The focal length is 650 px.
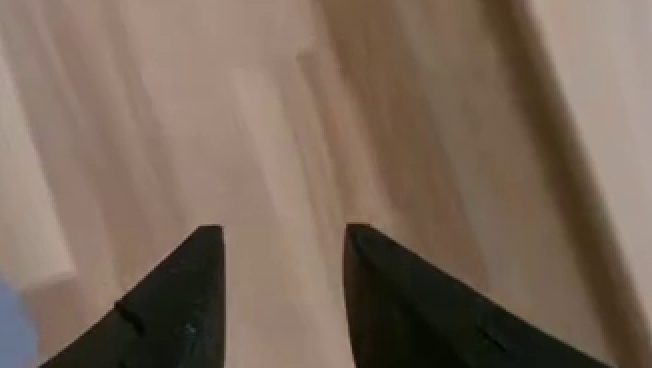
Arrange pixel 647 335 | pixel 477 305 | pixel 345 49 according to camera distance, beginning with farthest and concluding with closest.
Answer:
1. pixel 345 49
2. pixel 647 335
3. pixel 477 305

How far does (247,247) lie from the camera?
27.5 cm

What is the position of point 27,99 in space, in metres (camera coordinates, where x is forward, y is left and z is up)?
(0.258, 0.127, 0.036)

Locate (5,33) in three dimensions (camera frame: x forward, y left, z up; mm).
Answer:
(257, 137, 64)

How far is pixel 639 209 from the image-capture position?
0.254 meters

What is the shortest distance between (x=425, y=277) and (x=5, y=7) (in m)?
0.241

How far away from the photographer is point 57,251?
261 mm

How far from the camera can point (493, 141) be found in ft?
0.961

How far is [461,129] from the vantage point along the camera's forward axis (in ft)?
0.953

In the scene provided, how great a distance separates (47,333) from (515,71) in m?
0.229

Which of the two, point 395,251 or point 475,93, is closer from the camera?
point 395,251

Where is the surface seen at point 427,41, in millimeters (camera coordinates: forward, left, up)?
(288, -43, 62)

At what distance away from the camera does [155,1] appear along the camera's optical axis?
26.8 centimetres

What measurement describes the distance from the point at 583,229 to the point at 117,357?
10.65 inches

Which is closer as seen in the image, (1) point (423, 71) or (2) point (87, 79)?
(2) point (87, 79)

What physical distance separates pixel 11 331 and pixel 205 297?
0.659ft

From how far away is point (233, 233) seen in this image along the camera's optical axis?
274 millimetres

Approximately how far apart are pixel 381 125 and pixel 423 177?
0.029 meters

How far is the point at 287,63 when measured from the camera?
27.8 centimetres

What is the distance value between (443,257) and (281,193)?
74 millimetres

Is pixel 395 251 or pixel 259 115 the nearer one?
pixel 395 251

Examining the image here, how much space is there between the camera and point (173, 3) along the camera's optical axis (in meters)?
0.269

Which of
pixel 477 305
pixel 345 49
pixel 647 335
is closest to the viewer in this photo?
pixel 477 305
